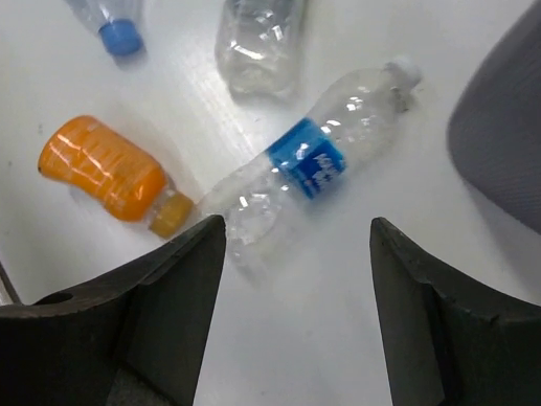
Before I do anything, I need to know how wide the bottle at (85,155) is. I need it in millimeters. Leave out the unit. 52
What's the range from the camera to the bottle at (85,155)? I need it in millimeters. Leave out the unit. 314
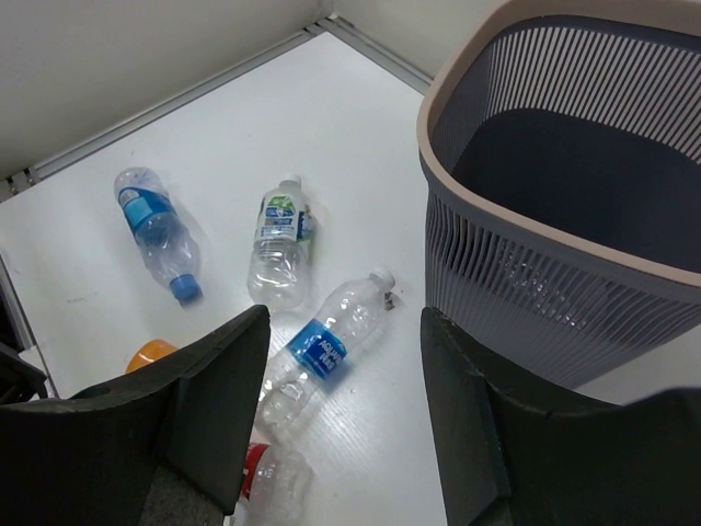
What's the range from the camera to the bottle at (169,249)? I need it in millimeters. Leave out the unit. 588
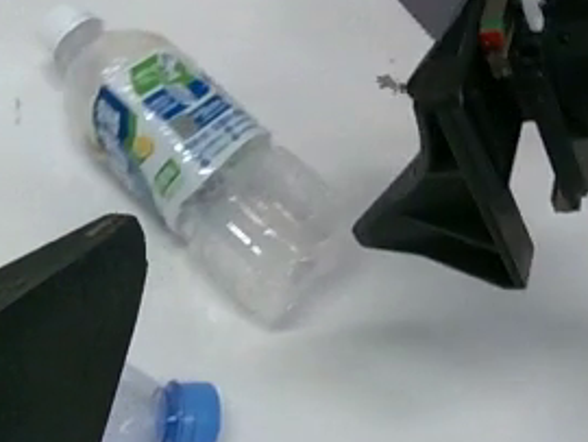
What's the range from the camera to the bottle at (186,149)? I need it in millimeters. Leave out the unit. 412
